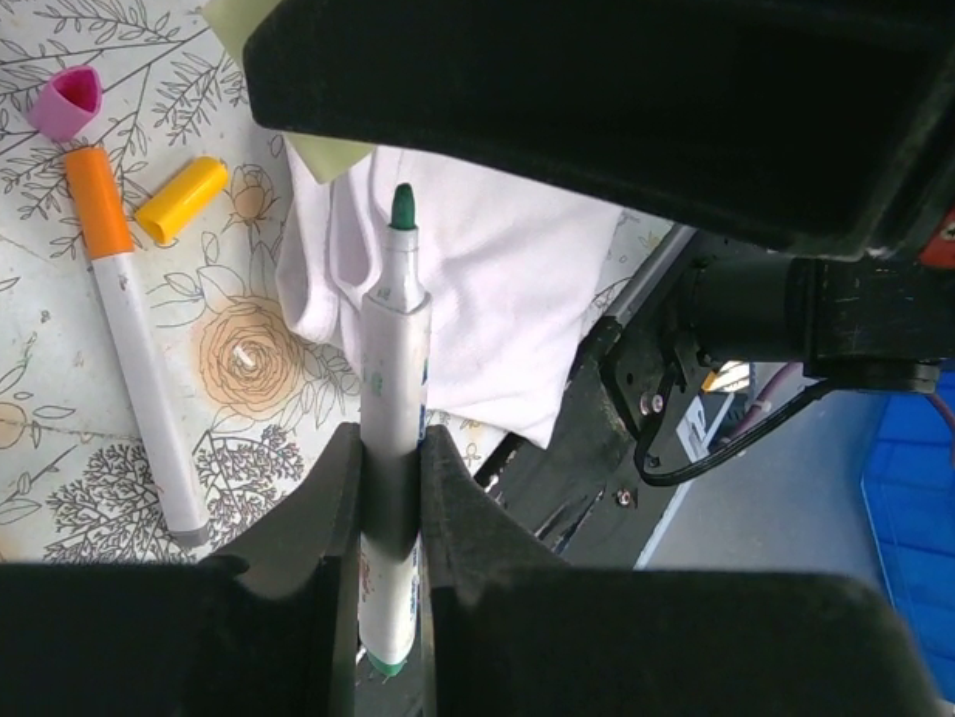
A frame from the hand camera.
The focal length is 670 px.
Question: Jaw opening for the white pen at [398, 305]?
Answer: around 11mm

Question: What's the distance between the white pen at [398, 305] and the yellow cap at [197, 183]?
Answer: around 123mm

